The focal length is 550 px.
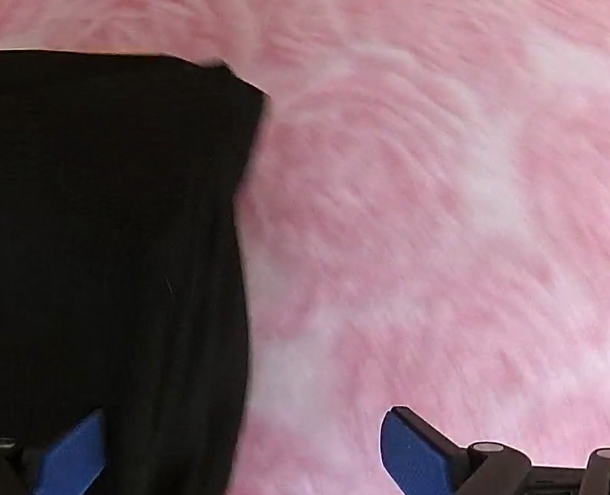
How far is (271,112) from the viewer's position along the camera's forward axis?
11.20 inches

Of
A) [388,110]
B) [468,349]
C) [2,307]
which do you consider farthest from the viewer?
[388,110]

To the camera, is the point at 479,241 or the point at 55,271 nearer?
the point at 55,271

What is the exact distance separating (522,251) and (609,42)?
0.197m

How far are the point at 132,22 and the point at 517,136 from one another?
0.230 metres

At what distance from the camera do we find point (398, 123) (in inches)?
11.29

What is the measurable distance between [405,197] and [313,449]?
4.90 inches

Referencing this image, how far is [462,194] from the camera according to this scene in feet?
0.889

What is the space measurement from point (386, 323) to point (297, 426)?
5.8cm

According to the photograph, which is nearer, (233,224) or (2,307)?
(2,307)

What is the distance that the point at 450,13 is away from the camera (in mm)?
329

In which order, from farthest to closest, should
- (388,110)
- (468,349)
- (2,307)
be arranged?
(388,110), (468,349), (2,307)

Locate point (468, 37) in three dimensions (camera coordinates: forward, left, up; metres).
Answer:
(0.321, -0.102, 0.129)

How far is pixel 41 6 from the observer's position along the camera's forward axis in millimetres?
318

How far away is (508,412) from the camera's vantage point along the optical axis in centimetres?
22.5

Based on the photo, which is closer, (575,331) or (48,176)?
(48,176)

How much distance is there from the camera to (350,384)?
0.745 ft

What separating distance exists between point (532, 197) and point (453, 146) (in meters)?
0.049

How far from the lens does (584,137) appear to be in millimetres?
295

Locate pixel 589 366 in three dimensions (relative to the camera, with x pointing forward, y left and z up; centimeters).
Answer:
(23.7, -13.4, -5.3)

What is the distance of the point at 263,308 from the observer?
9.44 inches

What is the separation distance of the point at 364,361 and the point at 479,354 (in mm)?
52

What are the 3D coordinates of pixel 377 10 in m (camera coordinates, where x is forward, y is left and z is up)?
(0.324, -0.047, 0.145)
